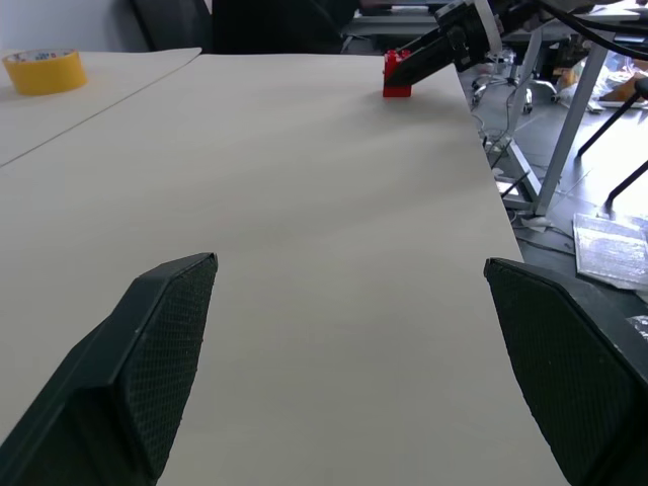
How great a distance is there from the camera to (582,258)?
1309 mm

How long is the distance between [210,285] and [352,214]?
17.4 cm

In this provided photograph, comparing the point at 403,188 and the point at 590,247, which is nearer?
the point at 403,188

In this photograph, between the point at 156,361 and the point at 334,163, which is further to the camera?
the point at 334,163

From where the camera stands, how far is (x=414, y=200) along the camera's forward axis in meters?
0.275

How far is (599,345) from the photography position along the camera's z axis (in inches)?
2.45

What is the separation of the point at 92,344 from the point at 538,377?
8.0cm

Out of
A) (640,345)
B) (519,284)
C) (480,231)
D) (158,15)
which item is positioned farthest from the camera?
(158,15)

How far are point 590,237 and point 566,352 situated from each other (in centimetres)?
161.3

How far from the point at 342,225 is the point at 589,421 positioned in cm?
19.7

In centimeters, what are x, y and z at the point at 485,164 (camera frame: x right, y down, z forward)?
(12.9, -6.4, 31.7)

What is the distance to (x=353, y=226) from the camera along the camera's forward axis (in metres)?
0.252

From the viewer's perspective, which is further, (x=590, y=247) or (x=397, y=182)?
(x=590, y=247)

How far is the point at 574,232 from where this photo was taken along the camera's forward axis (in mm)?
1429

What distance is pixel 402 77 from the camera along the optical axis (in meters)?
0.438

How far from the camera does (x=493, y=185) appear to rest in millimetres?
289

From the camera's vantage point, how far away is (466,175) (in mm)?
302

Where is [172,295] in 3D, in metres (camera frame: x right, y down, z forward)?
(-0.028, 0.009, 0.074)

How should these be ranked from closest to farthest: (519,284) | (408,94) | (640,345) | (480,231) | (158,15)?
(640,345) → (519,284) → (480,231) → (408,94) → (158,15)

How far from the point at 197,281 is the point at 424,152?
0.288m

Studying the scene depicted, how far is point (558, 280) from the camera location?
76 millimetres

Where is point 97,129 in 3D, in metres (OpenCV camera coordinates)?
(-0.240, -0.123, 0.420)

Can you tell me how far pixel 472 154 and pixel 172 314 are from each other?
1.029 feet
